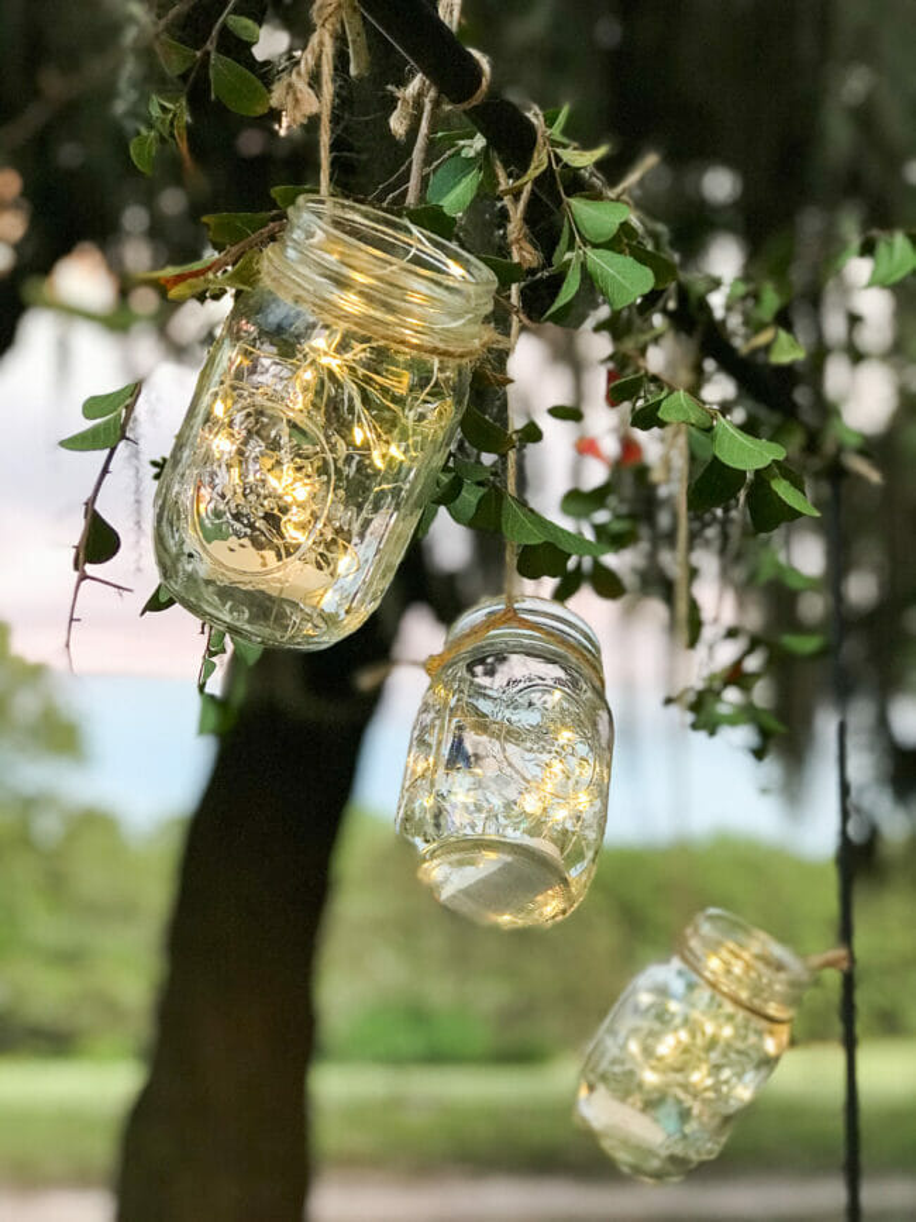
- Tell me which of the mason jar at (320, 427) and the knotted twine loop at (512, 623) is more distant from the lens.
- My answer is the knotted twine loop.
